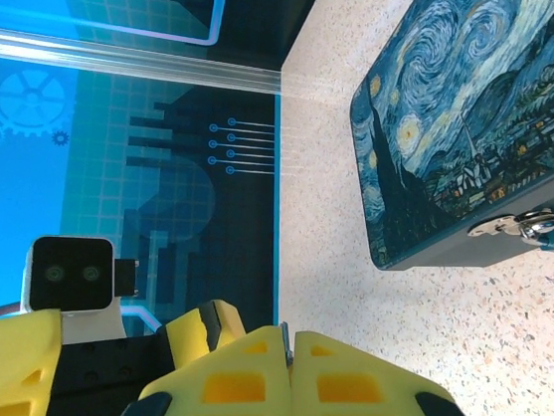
Euclidean distance the padlock at (524, 227) to the spot at pixel (502, 305): 8.4 cm
camera-to-spot at pixel (92, 48) distance: 77.7 cm
the spot at pixel (78, 263) to the spot at pixel (92, 48) straight line: 70.9 cm
range the spot at pixel (311, 203) to the spot at pixel (54, 13): 57.3 cm
viewer distance to the padlock at (524, 227): 16.7 cm
the spot at pixel (311, 203) z distance from camera: 57.8 cm
distance camera to the spot at pixel (78, 263): 21.5 cm
